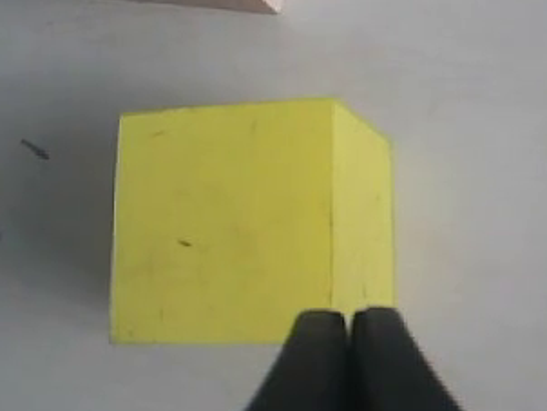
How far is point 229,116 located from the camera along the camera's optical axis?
22.8cm

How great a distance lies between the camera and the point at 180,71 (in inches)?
12.07

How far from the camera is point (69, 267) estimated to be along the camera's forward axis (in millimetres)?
312

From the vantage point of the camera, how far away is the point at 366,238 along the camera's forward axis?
240mm

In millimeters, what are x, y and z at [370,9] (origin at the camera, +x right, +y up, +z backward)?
(31, 63, -283)

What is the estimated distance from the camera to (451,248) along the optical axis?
0.867ft

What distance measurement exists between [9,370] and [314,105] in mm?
159

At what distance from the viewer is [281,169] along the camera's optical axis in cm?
22.0

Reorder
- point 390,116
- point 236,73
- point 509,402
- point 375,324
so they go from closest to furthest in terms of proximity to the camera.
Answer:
point 375,324, point 509,402, point 390,116, point 236,73

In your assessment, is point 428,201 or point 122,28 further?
point 122,28

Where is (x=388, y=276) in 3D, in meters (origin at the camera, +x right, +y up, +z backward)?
(0.034, -0.021, -0.263)

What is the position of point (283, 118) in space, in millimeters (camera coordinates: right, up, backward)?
(2, 22, -222)

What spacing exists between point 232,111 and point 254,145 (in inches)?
0.45

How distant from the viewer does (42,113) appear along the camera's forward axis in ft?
1.07

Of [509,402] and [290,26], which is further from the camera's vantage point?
[290,26]

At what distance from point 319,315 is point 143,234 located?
0.12 meters

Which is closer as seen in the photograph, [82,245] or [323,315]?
[323,315]

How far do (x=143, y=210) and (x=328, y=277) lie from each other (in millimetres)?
53

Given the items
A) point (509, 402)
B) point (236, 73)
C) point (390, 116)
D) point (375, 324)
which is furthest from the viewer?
point (236, 73)

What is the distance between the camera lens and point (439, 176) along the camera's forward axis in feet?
0.88

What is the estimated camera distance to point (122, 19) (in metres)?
0.32

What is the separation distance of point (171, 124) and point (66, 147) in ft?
0.32

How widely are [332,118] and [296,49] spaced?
80mm
